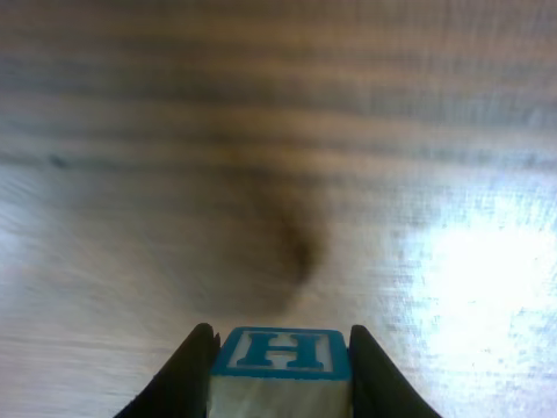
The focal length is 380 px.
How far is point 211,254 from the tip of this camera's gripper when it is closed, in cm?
4.1

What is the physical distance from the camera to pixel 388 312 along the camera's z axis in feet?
0.421

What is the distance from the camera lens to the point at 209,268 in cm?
12.7

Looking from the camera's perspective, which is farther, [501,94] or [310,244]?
[310,244]

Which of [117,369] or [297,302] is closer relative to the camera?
[297,302]

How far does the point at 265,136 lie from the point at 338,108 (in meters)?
0.022

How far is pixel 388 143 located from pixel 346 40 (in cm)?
3.0

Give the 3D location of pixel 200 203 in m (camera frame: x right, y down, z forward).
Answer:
(-0.024, -0.002, 0.117)

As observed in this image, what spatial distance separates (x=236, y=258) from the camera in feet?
0.407

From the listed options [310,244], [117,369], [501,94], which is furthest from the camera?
[117,369]

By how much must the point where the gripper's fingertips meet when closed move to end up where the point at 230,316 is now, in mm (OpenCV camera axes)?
(-17, 4, 39)

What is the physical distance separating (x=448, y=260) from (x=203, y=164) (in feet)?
0.267

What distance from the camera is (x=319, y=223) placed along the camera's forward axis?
116 millimetres

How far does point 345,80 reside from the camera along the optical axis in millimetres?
99

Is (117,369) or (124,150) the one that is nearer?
(124,150)

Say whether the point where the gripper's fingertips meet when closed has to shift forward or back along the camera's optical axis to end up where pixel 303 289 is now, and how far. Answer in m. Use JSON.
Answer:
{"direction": "forward", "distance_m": 0.032}

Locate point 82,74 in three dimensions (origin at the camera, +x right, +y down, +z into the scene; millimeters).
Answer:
(-54, -37, 103)

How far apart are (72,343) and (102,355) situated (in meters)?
0.013

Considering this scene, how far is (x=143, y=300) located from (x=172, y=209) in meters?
0.039

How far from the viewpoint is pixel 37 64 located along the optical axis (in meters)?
0.103

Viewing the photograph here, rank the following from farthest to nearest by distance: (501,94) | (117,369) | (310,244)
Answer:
(117,369)
(310,244)
(501,94)

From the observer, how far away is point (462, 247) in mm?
116

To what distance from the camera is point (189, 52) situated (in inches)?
3.89

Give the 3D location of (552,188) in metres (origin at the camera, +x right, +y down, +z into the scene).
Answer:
(0.078, -0.006, 0.106)

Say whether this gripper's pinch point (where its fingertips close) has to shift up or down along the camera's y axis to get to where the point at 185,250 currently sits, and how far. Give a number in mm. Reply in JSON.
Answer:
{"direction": "up", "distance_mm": 21}

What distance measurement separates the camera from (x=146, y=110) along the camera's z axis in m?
0.106
